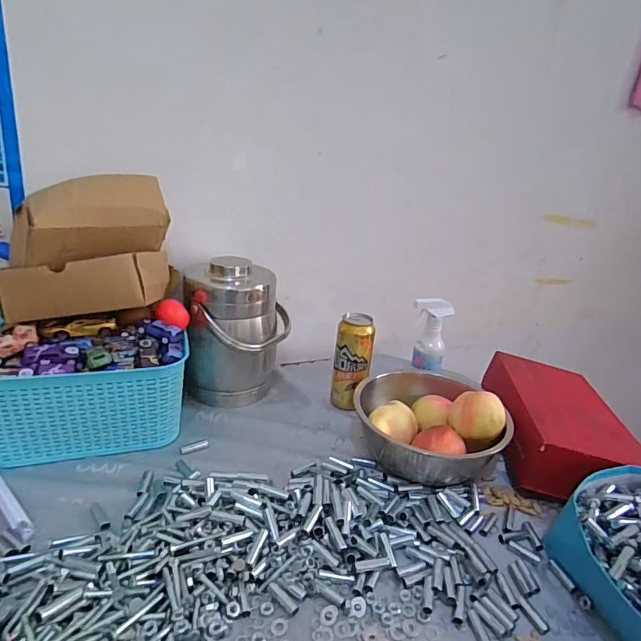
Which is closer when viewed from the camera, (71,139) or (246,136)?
(71,139)

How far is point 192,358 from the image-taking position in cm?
77.0

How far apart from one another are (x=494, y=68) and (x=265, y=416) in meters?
0.844

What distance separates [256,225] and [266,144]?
0.140 m

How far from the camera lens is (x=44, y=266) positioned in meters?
0.613

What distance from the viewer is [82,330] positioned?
2.205 ft

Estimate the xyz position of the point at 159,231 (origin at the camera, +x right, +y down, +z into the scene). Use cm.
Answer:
(-23.1, -12.8, 69.4)

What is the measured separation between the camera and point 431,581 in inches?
18.93

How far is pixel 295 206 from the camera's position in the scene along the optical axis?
870 mm

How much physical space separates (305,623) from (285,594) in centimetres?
3.5

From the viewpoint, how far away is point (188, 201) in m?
0.797

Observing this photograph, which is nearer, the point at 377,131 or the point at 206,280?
the point at 206,280

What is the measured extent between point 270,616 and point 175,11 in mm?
779

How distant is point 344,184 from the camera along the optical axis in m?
0.910

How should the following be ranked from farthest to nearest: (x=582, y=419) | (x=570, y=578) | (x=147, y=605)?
(x=582, y=419), (x=570, y=578), (x=147, y=605)

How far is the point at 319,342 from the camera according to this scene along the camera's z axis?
101.3 centimetres

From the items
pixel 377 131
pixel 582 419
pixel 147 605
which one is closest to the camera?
pixel 147 605

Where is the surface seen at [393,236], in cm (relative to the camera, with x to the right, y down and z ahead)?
(16.4, -18.5, 100.4)

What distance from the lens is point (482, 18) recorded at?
887 millimetres

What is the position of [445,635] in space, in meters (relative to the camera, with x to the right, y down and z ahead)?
(0.127, 0.319, 0.440)

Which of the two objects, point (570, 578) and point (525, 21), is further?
point (525, 21)

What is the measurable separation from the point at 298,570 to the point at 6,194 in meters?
0.654

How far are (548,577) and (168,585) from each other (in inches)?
16.81
